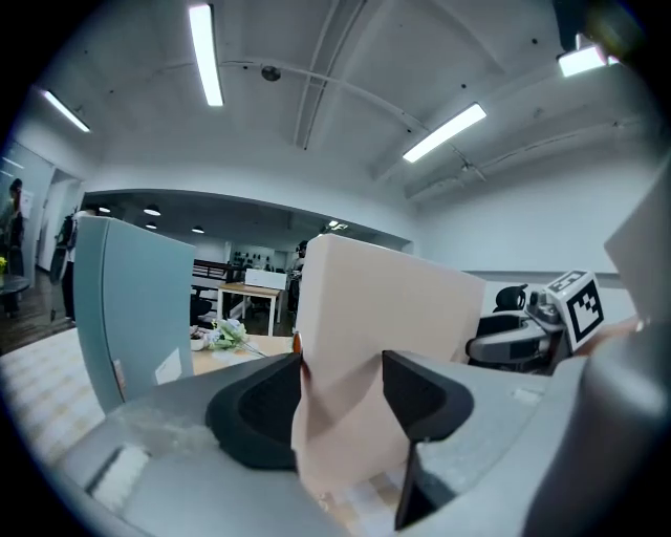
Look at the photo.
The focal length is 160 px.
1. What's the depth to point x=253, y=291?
1890 millimetres
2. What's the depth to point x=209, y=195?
2091 millimetres
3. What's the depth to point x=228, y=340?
428 millimetres
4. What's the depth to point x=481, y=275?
2050 millimetres
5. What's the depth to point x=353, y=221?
2859 millimetres
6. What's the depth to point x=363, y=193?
2917 millimetres
